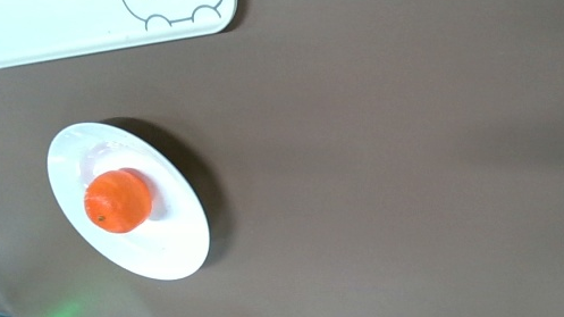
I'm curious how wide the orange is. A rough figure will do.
7cm
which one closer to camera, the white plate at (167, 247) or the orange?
The orange
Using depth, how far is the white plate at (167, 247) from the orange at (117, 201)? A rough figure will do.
10cm
